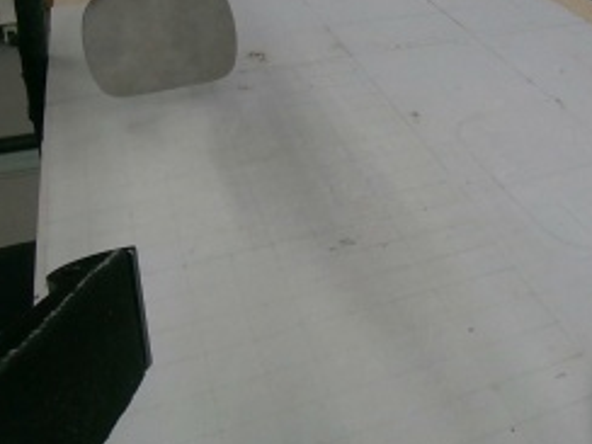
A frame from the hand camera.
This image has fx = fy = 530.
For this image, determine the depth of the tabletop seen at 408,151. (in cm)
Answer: approx. 35.8 centimetres
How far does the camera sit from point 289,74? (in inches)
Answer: approx. 17.5 inches
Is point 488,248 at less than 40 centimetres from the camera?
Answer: yes
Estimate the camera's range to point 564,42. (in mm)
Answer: approx. 480 millimetres
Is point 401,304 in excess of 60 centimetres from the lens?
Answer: no
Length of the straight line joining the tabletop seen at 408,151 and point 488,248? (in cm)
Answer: approx. 10.0 centimetres
